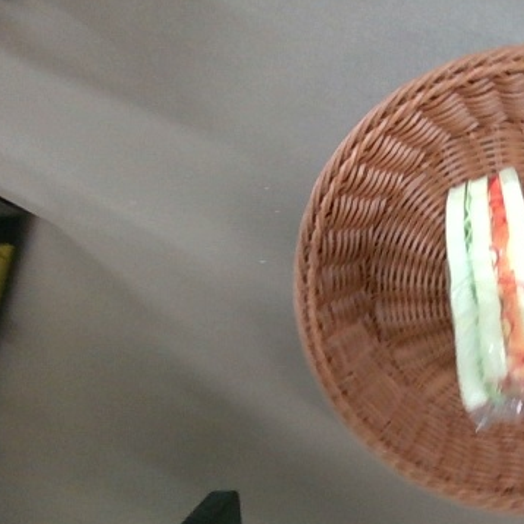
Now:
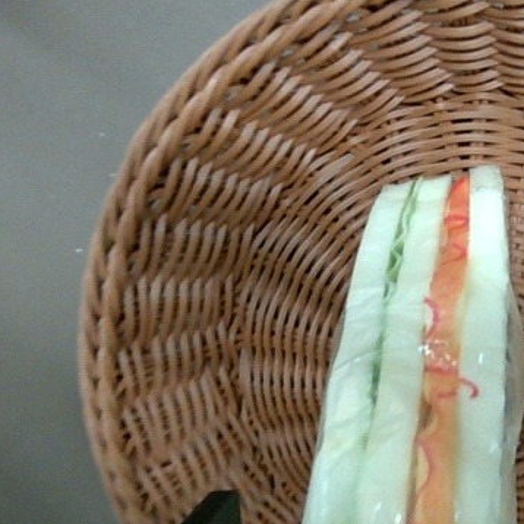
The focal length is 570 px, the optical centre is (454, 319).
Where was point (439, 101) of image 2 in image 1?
[471, 133]
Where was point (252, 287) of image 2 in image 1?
[377, 263]
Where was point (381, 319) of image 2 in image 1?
[468, 263]
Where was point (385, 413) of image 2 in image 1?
[484, 304]
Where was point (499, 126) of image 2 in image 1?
[509, 142]
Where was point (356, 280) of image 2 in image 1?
[448, 245]
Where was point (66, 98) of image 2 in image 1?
[242, 170]
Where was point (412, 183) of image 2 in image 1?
[465, 185]
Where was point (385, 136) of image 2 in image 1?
[443, 159]
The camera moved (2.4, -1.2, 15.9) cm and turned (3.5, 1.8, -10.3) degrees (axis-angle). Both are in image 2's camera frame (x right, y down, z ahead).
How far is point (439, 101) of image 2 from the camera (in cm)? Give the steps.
Match in image 1: (471, 133)
Lens distortion: small
Corrected for the turn = (471, 133) rotated by (-3.5, -1.8, 10.3) degrees = (482, 175)
Shift in y = 175 − 101 = 74 px
Pixels from centre = 175 − 319 = -144 px
Depth = (focal length × move down − pixels from centre × move ahead) ÷ shift = (570 × (-1.2) − (-144) × 15.9) ÷ 74 = (-684 − (-2289.6)) ÷ 74 = 1605.6 ÷ 74 = 21.7 cm
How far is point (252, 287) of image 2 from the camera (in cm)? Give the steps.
Match in image 1: (377, 263)
Lens distortion: small
Corrected for the turn = (377, 263) rotated by (-3.5, -1.8, 10.3) degrees = (367, 283)
Shift in x = 367 − 252 = 115 px
Pixels from centre = 367 − 454 = -87 px
Depth = (focal length × move right − pixels from centre × move ahead) ÷ shift = (570 × 2.4 − (-87) × 15.9) ÷ 115 = (1368 − (-1383.3)) ÷ 115 = 2751.3 ÷ 115 = 23.9 cm
